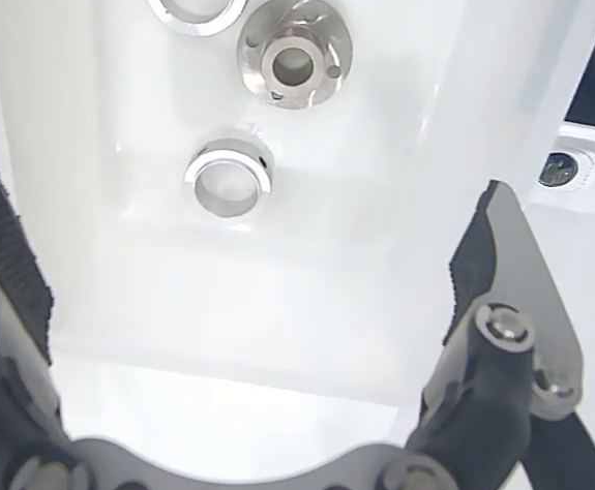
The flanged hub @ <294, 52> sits 22.1 cm from the camera.
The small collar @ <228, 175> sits 28.1 cm from the camera.
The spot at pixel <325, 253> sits 31.6 cm from the camera.
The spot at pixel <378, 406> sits 41.9 cm from the camera.
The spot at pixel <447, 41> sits 23.3 cm from the camera.
